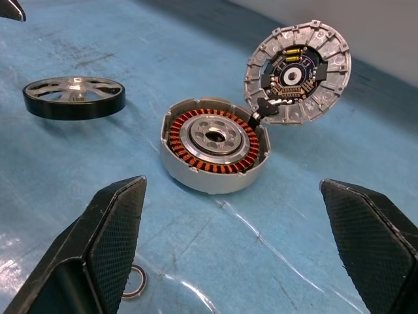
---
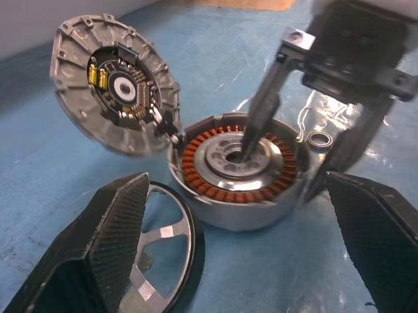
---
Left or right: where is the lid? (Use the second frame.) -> Left.
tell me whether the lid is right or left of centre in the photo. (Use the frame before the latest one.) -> Right.
